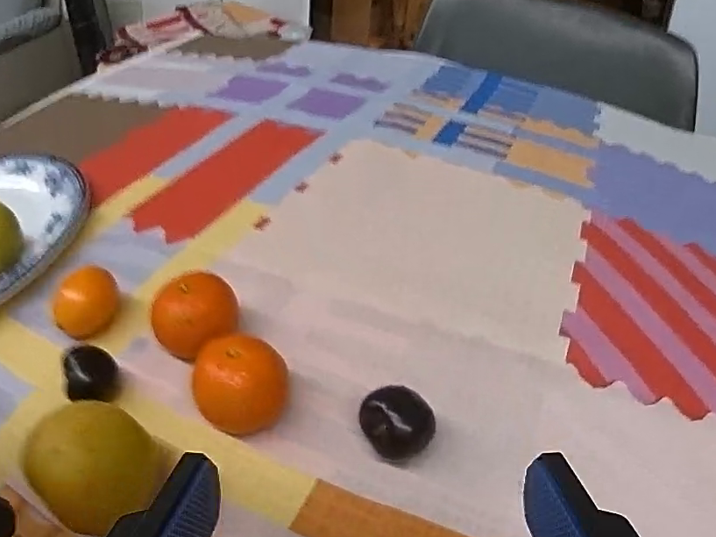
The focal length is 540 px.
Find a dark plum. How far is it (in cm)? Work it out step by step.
Position in the image: (396, 423)
Edge pixels: (373, 390), (421, 452)
Apparent size = sqrt((421 - 373)**2 + (452 - 390)**2) = 78 px
Physical size ~ 3.0 cm
Distance = focal length * physical size / apparent size = 540 * 3.0 / 78 = 20.8 cm
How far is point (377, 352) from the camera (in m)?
0.25
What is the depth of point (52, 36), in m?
1.60
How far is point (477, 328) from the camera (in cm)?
27.0
